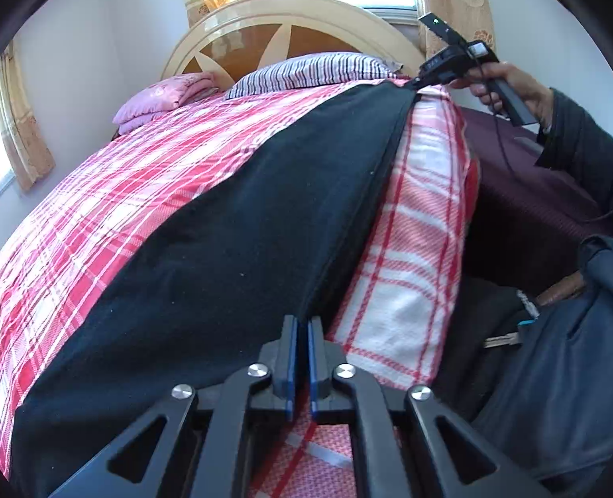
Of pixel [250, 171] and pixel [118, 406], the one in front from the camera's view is pixel [118, 406].
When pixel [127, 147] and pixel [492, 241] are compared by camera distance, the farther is pixel [127, 147].
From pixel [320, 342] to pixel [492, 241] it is 22.2 cm.
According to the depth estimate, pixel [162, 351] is 11.0 cm from the camera.
